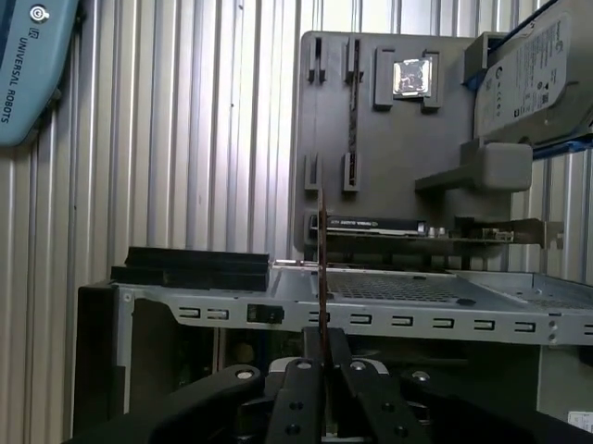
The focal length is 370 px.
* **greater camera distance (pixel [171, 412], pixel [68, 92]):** pixel [68, 92]
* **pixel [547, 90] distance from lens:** 0.254m
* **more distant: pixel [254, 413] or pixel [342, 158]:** pixel [342, 158]
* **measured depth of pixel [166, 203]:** 0.363m
